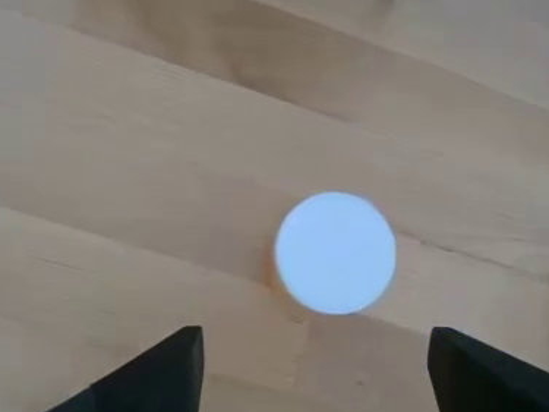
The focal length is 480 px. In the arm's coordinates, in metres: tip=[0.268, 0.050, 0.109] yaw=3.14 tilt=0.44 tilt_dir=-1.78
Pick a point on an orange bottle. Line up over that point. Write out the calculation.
Orange bottle: at (334, 254)
Spot straight below the gripper: (274, 314)
Offset right in the image ≈ 0.016 m
Offset up in the image ≈ 0.024 m
Image right, in the arm's axes = (cos(yaw), sin(yaw)) = (cos(3.14), sin(3.14)) = (-1.000, 0.002)
Image up, in the arm's axes = (-sin(yaw), cos(yaw)) = (-0.002, -1.000)
Move = offset right * image right + offset up * image up = 0.016 * (-1.000, 0.002) + 0.024 * (-0.002, -1.000) = (-0.016, -0.024) m
New position = tip + move = (0.268, 0.050) + (-0.016, -0.024) = (0.252, 0.026) m
Length of the move = sqrt((-0.016)^2 + (-0.024)^2) = 0.029 m
Lined up before moving (within 0.02 m)? 0.029 >= 0.02, so no
